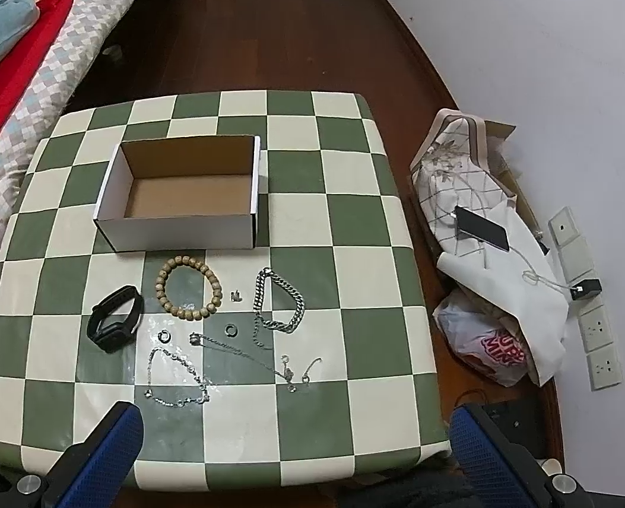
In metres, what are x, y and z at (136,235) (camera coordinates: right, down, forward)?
(-0.192, -0.025, 0.369)

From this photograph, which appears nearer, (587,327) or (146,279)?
(146,279)

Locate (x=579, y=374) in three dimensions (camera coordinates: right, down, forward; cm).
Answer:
(64.3, 26.0, 66.7)

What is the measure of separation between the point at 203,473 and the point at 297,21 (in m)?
1.853

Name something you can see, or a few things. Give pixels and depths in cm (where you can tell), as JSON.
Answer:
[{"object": "black wristband", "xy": [116, 318], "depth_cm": 35.7}, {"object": "green-and-cream checkered table", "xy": [358, 312], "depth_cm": 39.8}, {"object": "thick silver chain", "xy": [278, 301]}, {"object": "phone", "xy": [480, 228], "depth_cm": 78.3}, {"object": "empty open cardboard box", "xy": [186, 199], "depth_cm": 44.0}, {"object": "wooden bead bracelet", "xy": [188, 289]}]

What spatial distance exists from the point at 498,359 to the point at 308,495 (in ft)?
1.637

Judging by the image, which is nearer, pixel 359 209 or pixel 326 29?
pixel 359 209

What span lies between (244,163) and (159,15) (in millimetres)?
1730

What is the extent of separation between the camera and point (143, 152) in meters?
0.411

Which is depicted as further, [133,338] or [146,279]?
[146,279]

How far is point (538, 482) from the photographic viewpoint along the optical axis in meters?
0.059

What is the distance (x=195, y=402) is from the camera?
0.328 meters

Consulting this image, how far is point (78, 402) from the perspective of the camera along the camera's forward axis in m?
0.306

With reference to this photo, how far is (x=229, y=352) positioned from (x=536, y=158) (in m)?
0.917

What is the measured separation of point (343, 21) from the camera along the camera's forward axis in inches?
63.19

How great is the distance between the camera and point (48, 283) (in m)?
0.364

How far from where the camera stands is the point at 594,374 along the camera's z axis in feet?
2.024

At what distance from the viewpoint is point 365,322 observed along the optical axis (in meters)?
0.393
